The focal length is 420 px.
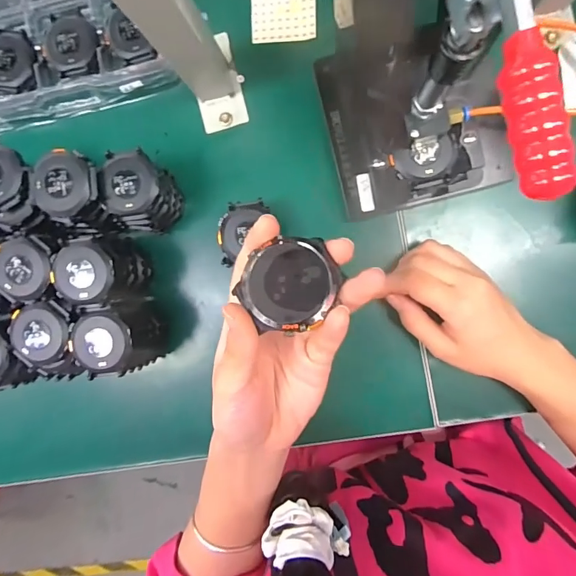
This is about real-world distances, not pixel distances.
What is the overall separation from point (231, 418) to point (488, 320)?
198 mm

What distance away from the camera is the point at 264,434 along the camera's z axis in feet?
0.83

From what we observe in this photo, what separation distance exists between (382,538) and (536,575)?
0.09 metres

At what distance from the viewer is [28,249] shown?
32.1 centimetres

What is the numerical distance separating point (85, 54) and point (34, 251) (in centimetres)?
17.7

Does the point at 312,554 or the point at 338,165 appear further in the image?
the point at 338,165

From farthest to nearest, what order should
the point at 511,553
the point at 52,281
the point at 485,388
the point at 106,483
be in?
the point at 106,483, the point at 485,388, the point at 52,281, the point at 511,553

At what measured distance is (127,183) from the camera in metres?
0.32

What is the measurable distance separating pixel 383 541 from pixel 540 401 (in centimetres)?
16.2

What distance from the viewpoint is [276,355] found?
10.08 inches

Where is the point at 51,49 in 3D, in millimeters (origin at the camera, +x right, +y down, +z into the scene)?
(-203, -204, 362)

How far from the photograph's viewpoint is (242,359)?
0.718 feet

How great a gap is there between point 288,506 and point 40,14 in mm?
453

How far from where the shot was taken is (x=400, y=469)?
37.2 centimetres

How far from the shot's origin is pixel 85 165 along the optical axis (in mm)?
312

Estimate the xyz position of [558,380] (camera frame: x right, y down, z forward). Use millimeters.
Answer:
(206, 71, 323)

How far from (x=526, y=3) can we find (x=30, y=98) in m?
0.38

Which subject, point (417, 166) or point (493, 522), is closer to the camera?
point (493, 522)

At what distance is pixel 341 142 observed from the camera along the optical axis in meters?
0.35

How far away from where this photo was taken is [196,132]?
1.242ft

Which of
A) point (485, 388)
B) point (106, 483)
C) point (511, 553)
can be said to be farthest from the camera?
point (106, 483)

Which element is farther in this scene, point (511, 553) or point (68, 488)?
point (68, 488)

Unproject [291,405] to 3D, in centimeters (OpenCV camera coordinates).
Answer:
(0.2, 7.1, 25.5)
